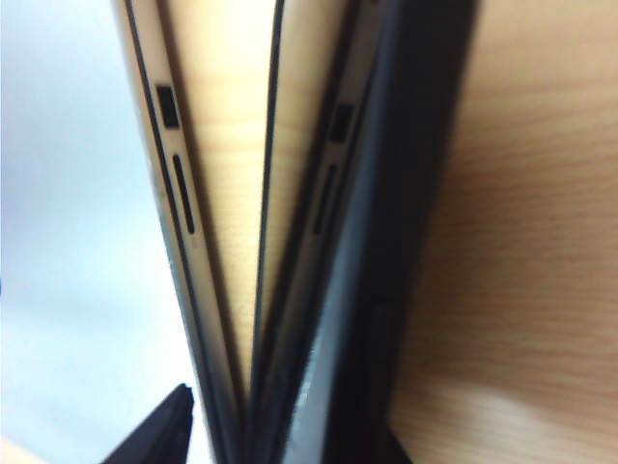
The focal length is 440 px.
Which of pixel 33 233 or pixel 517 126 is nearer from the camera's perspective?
pixel 517 126

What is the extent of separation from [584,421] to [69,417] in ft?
0.753

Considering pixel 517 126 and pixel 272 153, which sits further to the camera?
pixel 272 153

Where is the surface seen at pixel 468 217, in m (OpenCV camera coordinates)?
(0.037, -0.003, 0.106)

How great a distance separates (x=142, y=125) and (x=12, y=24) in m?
0.088

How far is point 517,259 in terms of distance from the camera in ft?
0.335

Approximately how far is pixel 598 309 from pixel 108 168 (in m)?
0.150

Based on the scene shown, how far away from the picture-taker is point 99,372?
0.632 feet

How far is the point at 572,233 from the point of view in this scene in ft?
0.309

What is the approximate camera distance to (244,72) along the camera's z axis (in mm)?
134

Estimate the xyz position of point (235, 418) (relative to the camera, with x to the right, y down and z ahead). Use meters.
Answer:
(-0.027, 0.065, 0.152)

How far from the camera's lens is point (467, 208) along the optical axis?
106mm

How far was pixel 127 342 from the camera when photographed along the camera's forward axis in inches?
6.80

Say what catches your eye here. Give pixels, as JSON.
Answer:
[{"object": "phone", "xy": [386, 251]}]

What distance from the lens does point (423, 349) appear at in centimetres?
12.1

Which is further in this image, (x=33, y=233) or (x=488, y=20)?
(x=33, y=233)

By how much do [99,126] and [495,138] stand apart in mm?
126

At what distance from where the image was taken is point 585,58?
0.086 meters
